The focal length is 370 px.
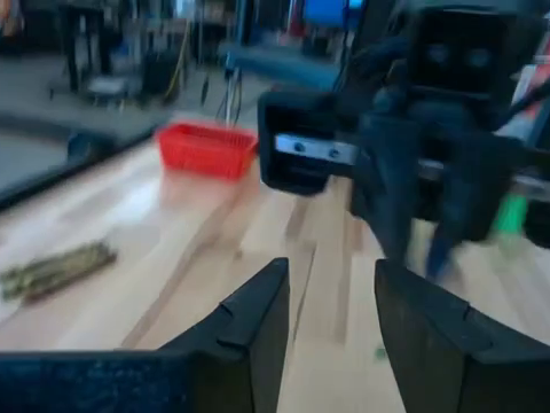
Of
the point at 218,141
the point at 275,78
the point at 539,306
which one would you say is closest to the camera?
the point at 539,306

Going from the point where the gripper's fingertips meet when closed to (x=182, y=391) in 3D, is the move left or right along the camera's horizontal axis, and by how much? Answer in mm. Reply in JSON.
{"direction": "left", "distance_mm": 26}

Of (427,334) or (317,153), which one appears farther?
(317,153)

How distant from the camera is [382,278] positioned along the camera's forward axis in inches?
3.69

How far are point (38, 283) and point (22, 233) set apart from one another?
0.107m

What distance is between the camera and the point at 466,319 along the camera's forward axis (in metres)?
0.067

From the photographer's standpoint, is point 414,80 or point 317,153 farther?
point 317,153

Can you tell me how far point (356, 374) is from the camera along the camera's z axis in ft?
0.946

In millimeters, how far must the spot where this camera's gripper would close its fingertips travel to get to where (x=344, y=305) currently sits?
269

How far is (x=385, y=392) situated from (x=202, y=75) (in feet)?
17.556

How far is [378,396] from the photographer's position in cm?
27.2

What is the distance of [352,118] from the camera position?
0.637 ft

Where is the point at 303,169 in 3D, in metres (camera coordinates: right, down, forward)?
(0.017, -0.023, 0.227)

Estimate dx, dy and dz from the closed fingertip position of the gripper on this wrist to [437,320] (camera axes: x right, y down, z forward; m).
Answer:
(0.013, 0.001, -0.042)

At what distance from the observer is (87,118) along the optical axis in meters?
3.379

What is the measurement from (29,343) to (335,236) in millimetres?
330

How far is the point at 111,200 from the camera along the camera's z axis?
1.649ft

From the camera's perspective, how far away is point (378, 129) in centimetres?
17.1

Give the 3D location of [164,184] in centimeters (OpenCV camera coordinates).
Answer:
(-16.4, -3.3, 56.5)

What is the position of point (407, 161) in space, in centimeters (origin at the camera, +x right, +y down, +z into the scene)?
(5.9, -2.0, 16.2)

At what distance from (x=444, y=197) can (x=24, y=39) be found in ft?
19.471

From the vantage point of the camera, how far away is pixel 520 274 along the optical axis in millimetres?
439

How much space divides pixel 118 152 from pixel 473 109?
0.587 m

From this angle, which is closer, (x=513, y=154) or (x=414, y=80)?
(x=513, y=154)

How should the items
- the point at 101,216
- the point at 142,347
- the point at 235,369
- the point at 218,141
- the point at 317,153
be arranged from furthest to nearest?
the point at 218,141, the point at 101,216, the point at 142,347, the point at 317,153, the point at 235,369

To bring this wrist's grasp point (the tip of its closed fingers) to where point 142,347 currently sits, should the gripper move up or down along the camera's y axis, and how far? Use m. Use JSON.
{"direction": "down", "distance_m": 0.089}

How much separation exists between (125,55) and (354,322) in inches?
188.18
